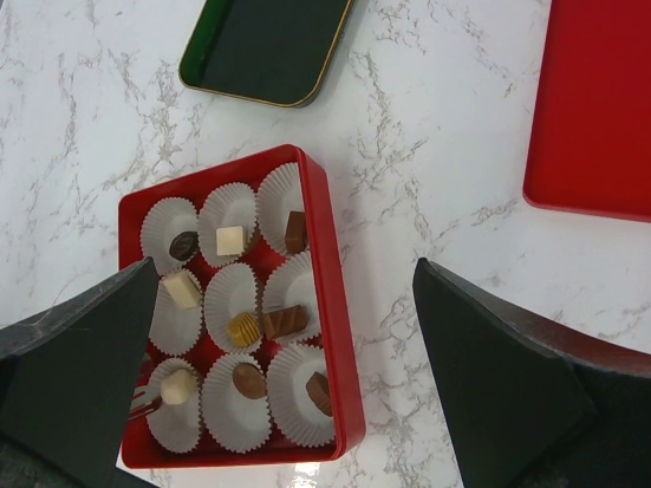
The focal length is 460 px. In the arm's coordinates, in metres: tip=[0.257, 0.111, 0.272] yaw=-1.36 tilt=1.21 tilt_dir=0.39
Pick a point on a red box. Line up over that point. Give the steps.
Red box: pixel (336, 313)
Spot straight below the gripper: (420, 319)
Error right in the picture ≈ -0.059 m
Error up in the picture ≈ 0.005 m
Picture right, in the arm's axes = (cos(yaw), sin(yaw)) = (cos(-1.36), sin(-1.36)) = (0.209, -0.978)
Picture up, in the arm's axes = (-sin(yaw), cos(yaw)) = (0.978, 0.209)
Move = error right × picture right + error up × picture up = -0.059 × (0.209, -0.978) + 0.005 × (0.978, 0.209) = (-0.007, 0.059) m
New position = tip + move = (0.257, 0.111) + (-0.007, 0.059) = (0.250, 0.170) m
Length of the move = √((-0.007)² + 0.059²) = 0.059 m
Lined up to begin with (within 0.02 m)? 0.059 ≥ 0.02, so no
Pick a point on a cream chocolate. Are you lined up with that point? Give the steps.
Cream chocolate: pixel (175, 386)
Spot straight below the gripper: (420, 319)
Error right in the picture ≈ -0.220 m
Error up in the picture ≈ -0.055 m
Picture right, in the arm's axes = (cos(yaw), sin(yaw)) = (cos(-1.36), sin(-1.36)) = (0.209, -0.978)
Picture up, in the arm's axes = (-sin(yaw), cos(yaw)) = (0.978, 0.209)
Move = error right × picture right + error up × picture up = -0.220 × (0.209, -0.978) + (-0.055) × (0.978, 0.209) = (-0.100, 0.204) m
New position = tip + move = (0.257, 0.111) + (-0.100, 0.204) = (0.157, 0.315) m
Length of the move = √((-0.100)² + 0.204²) = 0.227 m
Lined up (within 0.02 m)? 0.227 ≥ 0.02, so no
